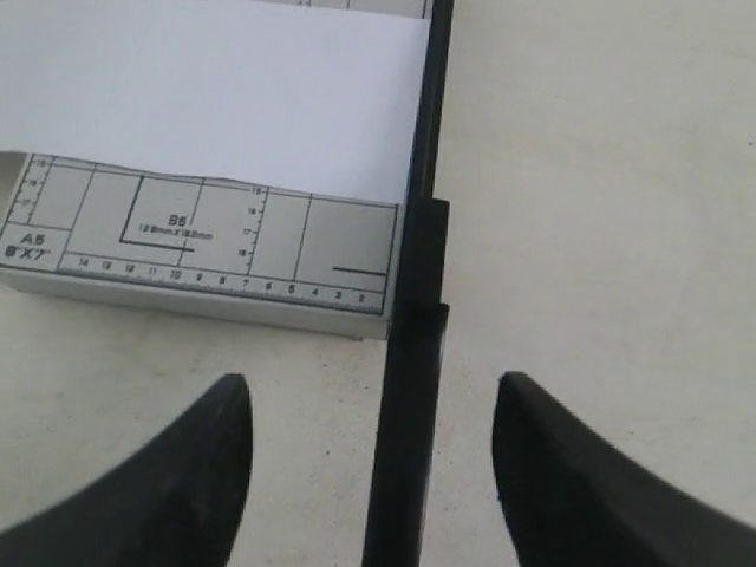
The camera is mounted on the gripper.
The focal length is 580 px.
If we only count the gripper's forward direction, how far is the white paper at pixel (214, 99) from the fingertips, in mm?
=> 192 millimeters.
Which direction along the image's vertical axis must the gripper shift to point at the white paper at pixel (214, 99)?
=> Up.
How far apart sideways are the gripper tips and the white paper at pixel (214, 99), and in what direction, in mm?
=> Left: 76 millimeters.
